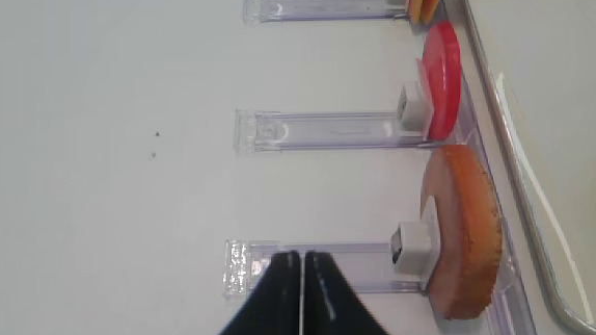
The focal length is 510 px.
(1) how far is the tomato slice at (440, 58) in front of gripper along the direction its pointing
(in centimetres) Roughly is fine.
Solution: Roughly 23 centimetres.
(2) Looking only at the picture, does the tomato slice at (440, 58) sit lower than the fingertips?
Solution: No.
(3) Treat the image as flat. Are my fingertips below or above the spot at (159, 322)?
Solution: In the image, the fingertips are above the spot at (159, 322).
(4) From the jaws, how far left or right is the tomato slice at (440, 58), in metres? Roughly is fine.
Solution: Approximately 0.09 metres right.
